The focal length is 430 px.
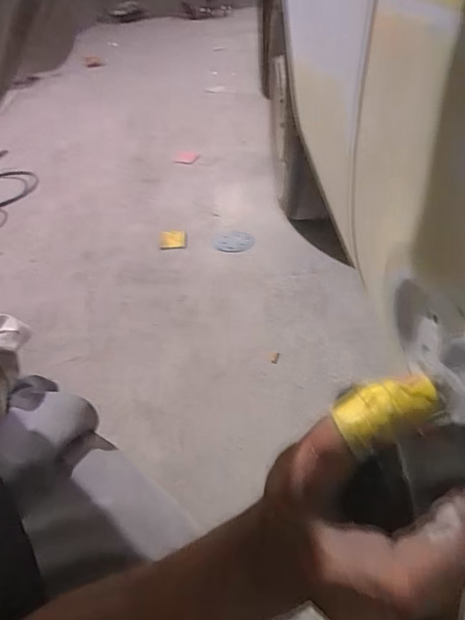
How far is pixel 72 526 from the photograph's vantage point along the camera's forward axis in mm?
375

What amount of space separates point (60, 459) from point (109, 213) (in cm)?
114.6

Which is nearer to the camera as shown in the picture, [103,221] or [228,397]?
[228,397]

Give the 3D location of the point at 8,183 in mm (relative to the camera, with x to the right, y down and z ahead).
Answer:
(-865, -489, 1661)

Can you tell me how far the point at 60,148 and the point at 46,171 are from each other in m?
0.209

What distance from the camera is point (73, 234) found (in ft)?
4.595

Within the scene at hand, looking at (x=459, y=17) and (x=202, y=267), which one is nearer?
(x=459, y=17)

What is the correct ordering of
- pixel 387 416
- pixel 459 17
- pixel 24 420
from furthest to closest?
pixel 24 420 → pixel 459 17 → pixel 387 416

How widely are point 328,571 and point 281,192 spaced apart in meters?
1.247

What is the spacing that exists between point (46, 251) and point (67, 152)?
708 mm

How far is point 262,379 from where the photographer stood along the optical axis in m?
0.892

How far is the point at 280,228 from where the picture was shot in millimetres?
1318

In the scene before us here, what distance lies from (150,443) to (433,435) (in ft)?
2.232

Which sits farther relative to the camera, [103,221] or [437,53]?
[103,221]

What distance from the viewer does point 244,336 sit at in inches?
38.77

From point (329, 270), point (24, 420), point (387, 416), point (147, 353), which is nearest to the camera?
point (387, 416)

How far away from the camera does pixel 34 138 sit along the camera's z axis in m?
1.875

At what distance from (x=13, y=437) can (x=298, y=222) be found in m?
1.058

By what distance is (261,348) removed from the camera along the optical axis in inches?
37.57

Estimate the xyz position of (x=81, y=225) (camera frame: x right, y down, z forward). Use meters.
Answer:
(-0.500, -0.279, 1.424)

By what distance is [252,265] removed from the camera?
1197mm

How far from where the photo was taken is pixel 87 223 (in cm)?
142.3

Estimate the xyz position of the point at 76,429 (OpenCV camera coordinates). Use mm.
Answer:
(-162, 124, 445)
